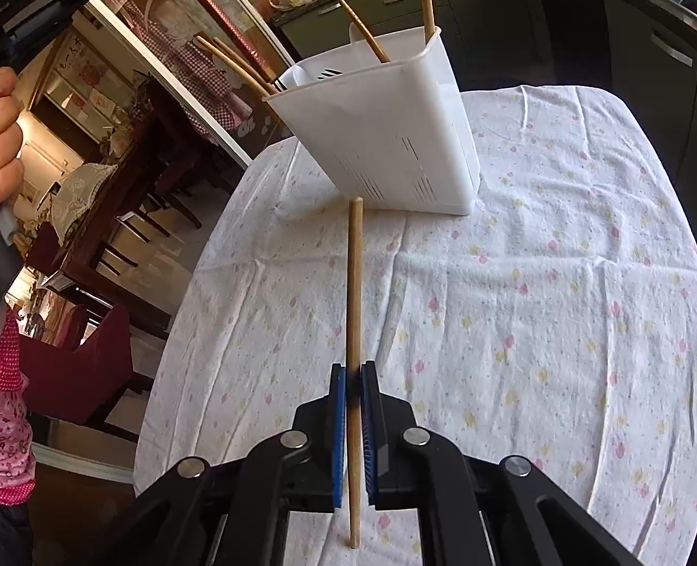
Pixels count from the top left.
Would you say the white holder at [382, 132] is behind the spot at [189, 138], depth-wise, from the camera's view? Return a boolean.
False
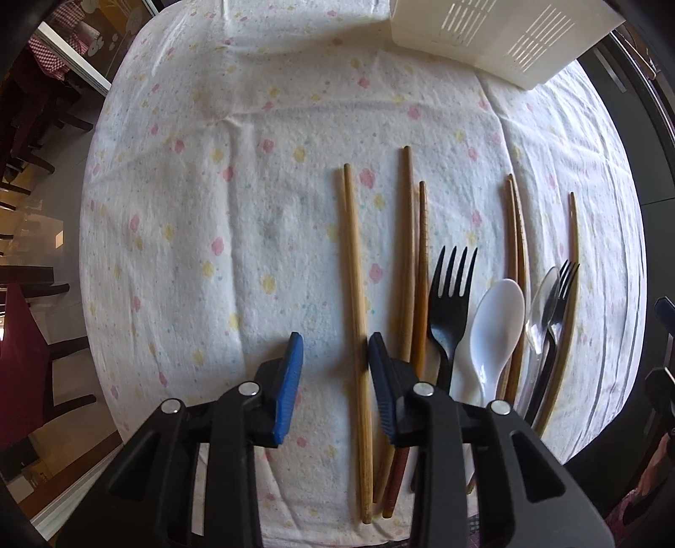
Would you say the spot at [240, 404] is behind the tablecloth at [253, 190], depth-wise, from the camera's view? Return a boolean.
False
